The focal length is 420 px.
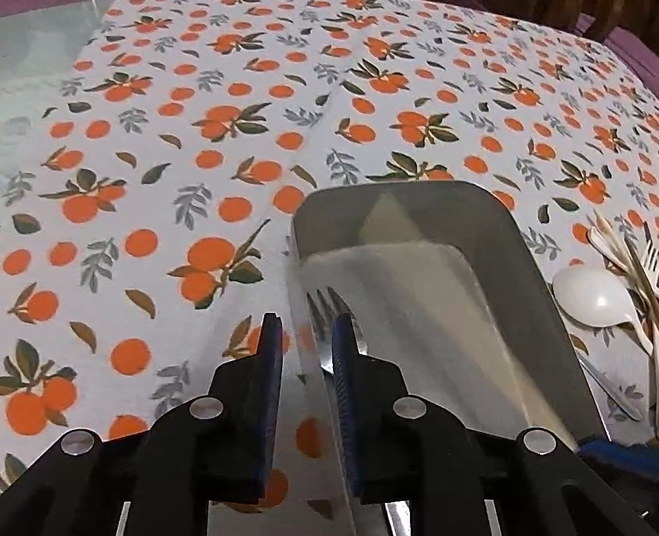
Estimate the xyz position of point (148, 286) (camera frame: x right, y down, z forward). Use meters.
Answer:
(-0.103, 0.012, 0.226)

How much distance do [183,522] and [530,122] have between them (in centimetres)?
43.1

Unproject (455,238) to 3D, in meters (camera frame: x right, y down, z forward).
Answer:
(0.080, -0.018, 0.260)

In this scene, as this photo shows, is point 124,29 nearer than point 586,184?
No

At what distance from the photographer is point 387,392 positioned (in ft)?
0.29

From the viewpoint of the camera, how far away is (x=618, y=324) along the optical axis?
0.830 ft

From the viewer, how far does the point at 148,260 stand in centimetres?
23.6

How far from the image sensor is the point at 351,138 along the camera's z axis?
319mm

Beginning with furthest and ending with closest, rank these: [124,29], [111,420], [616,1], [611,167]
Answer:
[616,1] → [124,29] → [611,167] → [111,420]

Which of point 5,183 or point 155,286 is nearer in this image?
point 155,286

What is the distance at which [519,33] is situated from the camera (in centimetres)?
52.3

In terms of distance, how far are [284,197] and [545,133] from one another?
0.914 feet

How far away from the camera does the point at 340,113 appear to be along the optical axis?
33.5 cm

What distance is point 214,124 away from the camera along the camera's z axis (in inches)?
12.19

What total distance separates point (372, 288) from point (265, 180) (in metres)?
0.11

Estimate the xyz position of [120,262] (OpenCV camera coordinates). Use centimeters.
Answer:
(-12.5, -0.1, 23.2)

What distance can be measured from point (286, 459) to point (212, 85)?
306 mm

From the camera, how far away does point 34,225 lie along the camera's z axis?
23.4 cm

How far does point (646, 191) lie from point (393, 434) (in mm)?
431

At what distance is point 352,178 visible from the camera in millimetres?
294

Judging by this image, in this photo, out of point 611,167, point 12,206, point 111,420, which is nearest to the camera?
point 111,420

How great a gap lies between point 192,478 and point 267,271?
0.606ft

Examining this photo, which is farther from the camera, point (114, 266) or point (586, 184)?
point (586, 184)
